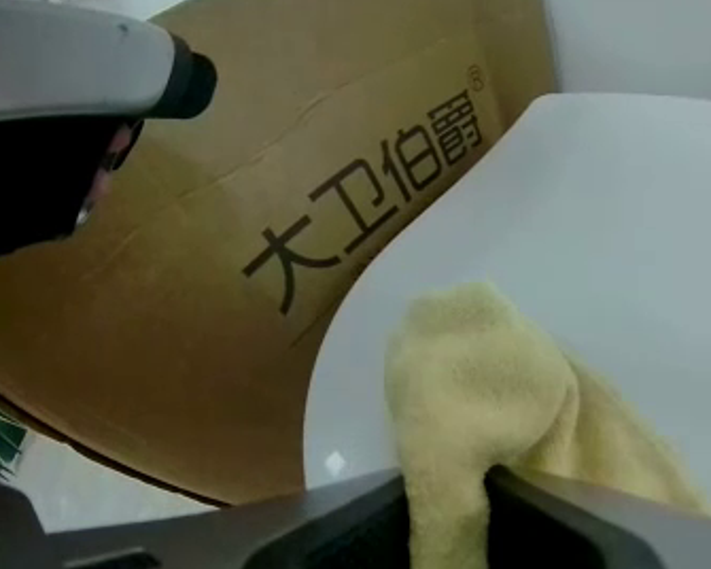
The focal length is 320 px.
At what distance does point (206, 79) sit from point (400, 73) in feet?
0.93

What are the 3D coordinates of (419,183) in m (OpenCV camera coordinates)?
(0.073, -0.124, 0.379)

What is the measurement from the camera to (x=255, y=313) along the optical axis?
0.32 metres

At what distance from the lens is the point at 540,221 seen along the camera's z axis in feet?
0.62

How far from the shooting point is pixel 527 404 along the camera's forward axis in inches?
3.32

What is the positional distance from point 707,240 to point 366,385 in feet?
0.71

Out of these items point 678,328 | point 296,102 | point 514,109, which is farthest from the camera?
point 514,109

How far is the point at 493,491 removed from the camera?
7.6 centimetres

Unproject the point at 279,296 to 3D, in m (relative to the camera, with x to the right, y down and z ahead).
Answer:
(-0.076, 0.011, 0.330)

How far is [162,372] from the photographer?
28.7 cm

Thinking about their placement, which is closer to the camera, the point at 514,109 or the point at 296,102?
the point at 296,102

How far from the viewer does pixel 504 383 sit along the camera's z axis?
0.291ft

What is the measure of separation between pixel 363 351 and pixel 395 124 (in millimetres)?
266

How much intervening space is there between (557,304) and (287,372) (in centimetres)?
28.8

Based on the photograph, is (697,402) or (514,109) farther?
(514,109)

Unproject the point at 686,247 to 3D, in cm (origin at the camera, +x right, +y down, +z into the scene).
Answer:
(17.8, -2.5, 11.5)

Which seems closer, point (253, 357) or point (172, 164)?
point (172, 164)

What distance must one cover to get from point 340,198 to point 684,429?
333 millimetres

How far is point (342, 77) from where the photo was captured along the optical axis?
29.7cm

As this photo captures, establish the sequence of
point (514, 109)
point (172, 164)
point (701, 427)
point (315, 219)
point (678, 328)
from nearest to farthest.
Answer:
point (701, 427)
point (678, 328)
point (172, 164)
point (315, 219)
point (514, 109)

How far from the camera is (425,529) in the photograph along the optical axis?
7.6 cm

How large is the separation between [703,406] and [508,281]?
12.5 cm

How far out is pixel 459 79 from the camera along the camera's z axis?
1.186 ft
